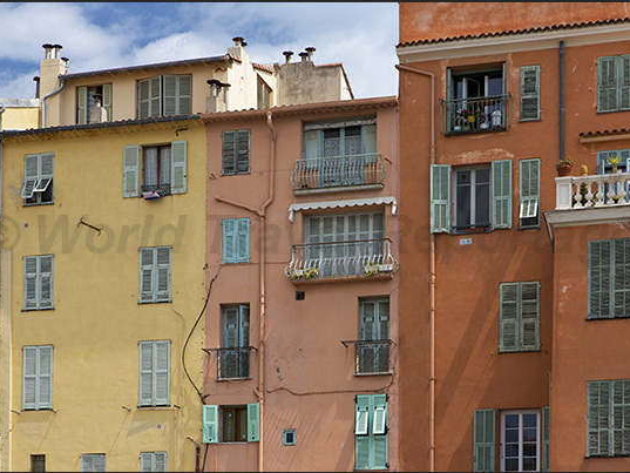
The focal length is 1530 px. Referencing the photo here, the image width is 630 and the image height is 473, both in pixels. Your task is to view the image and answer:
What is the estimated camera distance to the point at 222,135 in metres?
42.0

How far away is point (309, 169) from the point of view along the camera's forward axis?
41.0 meters

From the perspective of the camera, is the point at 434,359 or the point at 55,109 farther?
the point at 55,109

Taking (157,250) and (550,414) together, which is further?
(157,250)

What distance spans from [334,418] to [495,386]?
13.8 ft

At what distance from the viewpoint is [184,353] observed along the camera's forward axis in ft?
133

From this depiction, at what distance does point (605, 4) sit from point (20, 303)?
17807mm

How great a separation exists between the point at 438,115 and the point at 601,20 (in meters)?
4.86

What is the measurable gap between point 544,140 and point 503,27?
3498 millimetres

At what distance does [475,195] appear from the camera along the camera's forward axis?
39881 mm

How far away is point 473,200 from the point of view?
131 feet

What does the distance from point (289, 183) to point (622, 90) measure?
29.8 feet

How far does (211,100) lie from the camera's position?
4312cm

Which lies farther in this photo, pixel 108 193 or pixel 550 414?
pixel 108 193

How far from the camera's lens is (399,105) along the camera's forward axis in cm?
4060

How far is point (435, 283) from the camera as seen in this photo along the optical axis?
3910cm

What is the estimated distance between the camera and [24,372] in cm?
4186

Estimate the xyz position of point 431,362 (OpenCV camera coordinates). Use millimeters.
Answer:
(2929, 3165, 38567)

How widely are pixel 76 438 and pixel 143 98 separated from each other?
10446 millimetres

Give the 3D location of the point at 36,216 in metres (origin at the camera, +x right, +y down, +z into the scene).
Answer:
(-7.82, -0.56, 43.02)

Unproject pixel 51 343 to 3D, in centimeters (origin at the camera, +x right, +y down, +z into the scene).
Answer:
(-722, 292, 4183)
